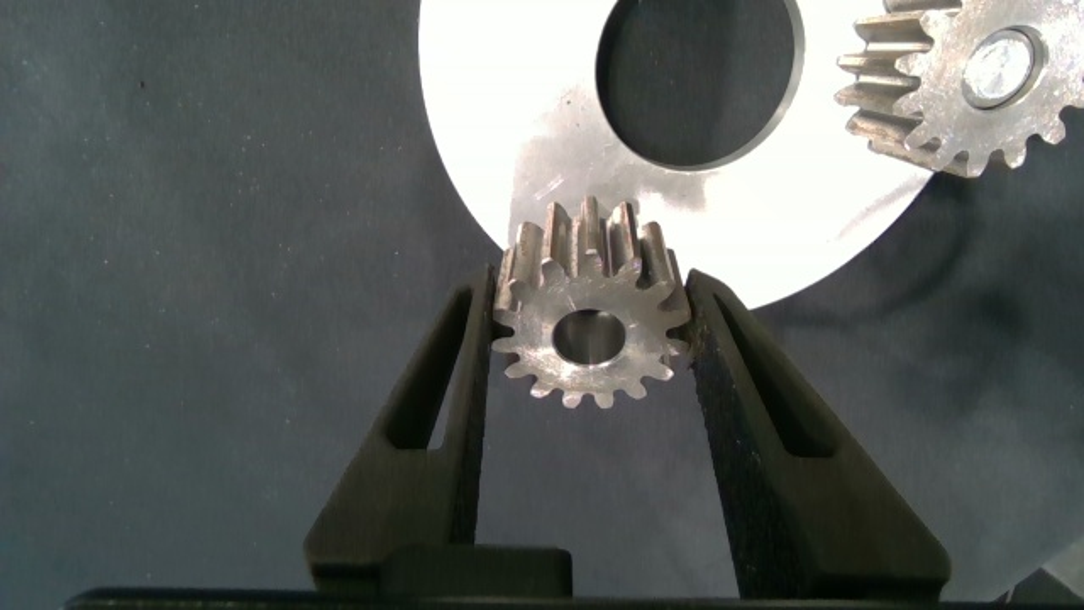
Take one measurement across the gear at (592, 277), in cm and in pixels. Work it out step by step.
Real size ≈ 4.4 cm
Edges: (588, 394), (596, 203)
Size in pixels = sqrt((596 - 588)^2 + (394 - 203)^2) = 191 px
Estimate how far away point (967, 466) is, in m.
0.20
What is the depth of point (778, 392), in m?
0.09
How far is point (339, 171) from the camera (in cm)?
15.6
